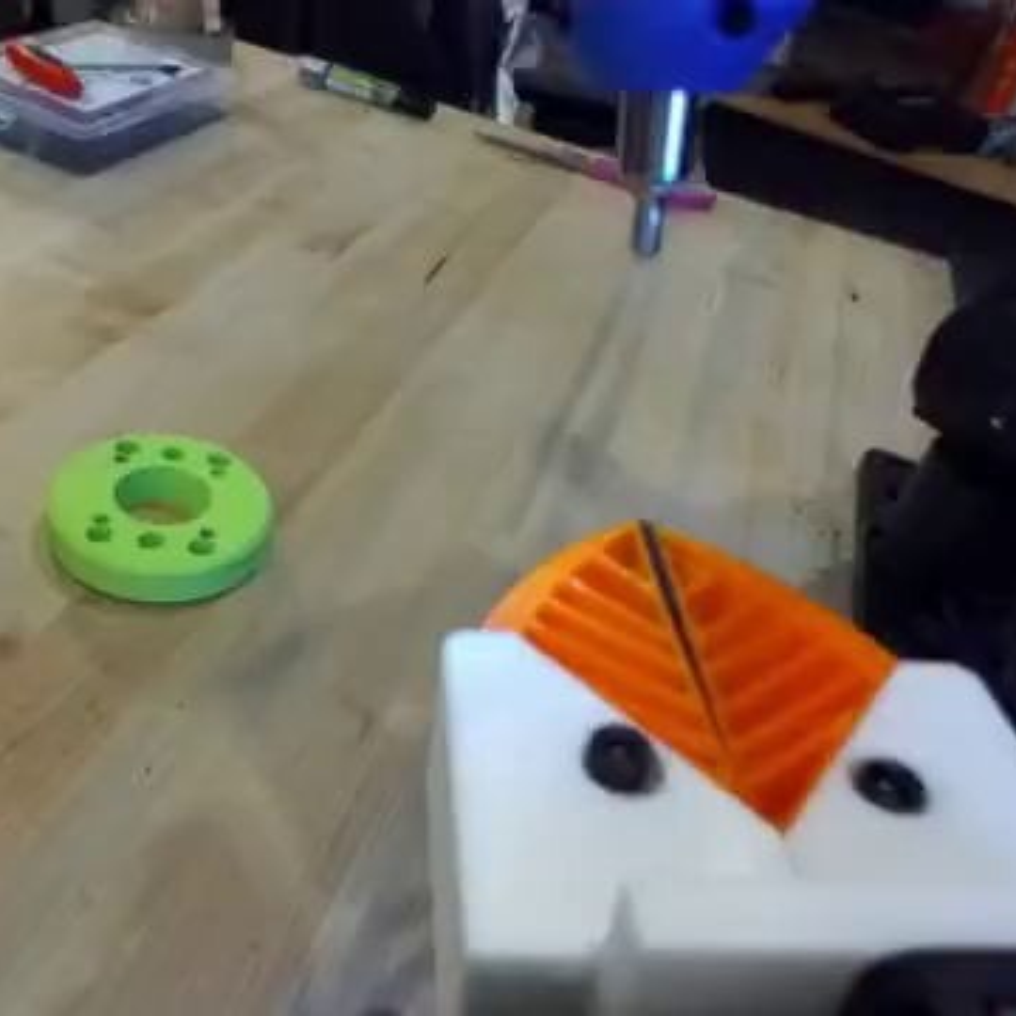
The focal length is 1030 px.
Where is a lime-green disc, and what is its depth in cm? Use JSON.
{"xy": [159, 498], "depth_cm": 42.5}
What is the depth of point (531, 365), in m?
0.596
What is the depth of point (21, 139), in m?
0.681
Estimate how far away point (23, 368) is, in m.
0.495
